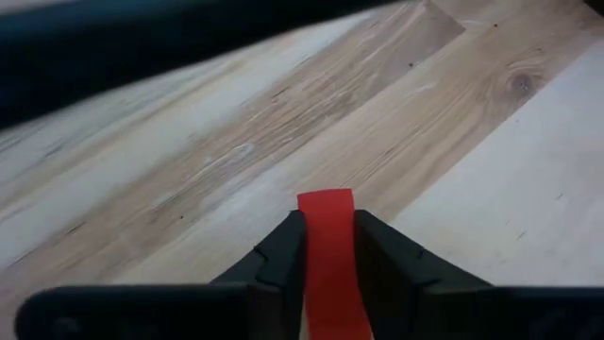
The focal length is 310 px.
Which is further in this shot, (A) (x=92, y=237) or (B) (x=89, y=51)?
(B) (x=89, y=51)

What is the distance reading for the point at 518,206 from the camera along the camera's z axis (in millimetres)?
119

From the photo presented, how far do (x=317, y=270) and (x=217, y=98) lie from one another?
8.2 centimetres

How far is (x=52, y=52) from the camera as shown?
133 mm

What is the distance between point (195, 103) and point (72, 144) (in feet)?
0.165

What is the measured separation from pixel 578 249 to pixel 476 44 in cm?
9.8

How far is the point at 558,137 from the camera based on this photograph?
0.130 m

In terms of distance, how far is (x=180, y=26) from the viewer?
14.1cm

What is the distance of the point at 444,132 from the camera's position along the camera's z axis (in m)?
0.129

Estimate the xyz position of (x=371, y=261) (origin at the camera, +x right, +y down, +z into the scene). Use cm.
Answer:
(1.9, 2.4, 8.5)

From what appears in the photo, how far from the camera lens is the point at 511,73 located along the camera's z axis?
141 millimetres

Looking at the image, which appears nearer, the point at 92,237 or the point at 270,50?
the point at 92,237

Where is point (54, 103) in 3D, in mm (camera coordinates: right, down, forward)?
(-103, -29, 125)

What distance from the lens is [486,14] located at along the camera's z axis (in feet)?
0.500

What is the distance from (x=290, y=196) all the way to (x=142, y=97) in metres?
0.075

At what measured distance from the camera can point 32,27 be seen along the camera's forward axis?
0.449 ft
